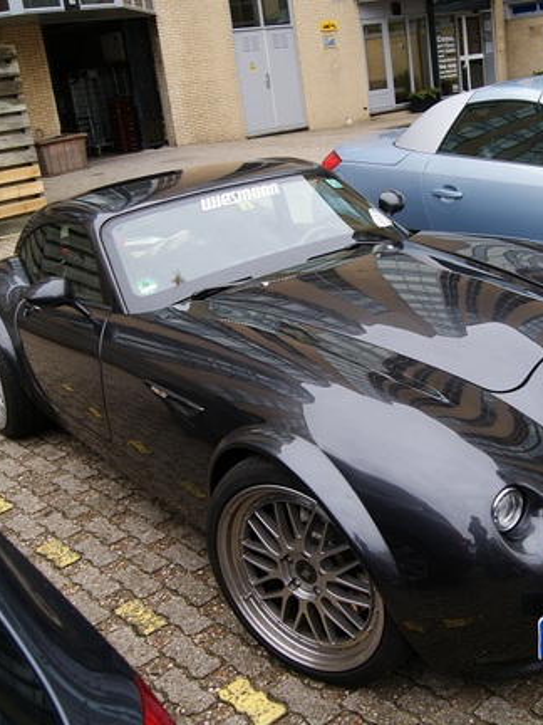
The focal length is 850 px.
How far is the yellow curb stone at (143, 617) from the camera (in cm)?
315.8
